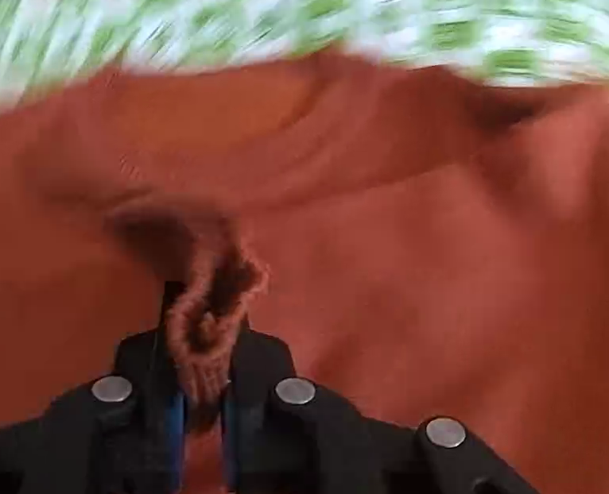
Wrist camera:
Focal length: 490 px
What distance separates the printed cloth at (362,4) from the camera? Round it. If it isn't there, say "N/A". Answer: 29 centimeters from the camera.
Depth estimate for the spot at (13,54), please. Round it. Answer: 33 centimeters, roughly.
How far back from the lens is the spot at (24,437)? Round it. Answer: 7 centimeters from the camera.
